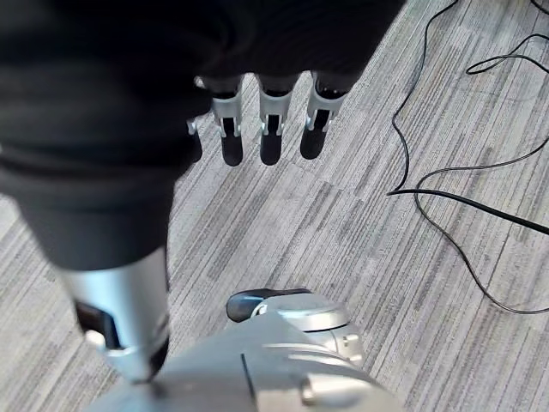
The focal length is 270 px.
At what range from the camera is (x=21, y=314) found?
1.658 feet

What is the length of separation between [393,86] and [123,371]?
0.71 meters

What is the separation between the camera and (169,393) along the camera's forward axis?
0.12 m

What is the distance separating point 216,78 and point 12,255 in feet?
2.18

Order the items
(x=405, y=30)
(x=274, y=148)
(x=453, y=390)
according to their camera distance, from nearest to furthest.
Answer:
(x=274, y=148) < (x=453, y=390) < (x=405, y=30)

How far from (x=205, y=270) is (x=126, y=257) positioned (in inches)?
18.32

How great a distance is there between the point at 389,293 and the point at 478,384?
220 millimetres

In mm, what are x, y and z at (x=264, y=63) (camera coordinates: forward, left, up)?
(71, 1, 42)

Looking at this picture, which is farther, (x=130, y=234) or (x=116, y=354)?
(x=116, y=354)

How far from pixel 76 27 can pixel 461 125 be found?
755 mm

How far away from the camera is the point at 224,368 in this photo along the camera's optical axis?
0.15 m

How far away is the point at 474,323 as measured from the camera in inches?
19.96

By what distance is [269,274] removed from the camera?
0.53m

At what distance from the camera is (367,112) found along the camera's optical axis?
1.938 ft

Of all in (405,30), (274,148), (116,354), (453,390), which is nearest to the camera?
(116,354)

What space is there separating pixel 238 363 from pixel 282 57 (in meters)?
0.16

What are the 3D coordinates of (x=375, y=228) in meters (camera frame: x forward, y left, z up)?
(0.548, -0.219, -0.014)

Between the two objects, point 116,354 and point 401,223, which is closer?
point 116,354

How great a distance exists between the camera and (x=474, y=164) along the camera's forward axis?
58.6 centimetres

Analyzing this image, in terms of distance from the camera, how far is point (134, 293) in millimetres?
84

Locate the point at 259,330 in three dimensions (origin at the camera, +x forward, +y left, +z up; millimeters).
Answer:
(249, 8, -100)

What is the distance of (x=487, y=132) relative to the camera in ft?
1.97

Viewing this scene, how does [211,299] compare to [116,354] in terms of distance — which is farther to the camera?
[211,299]
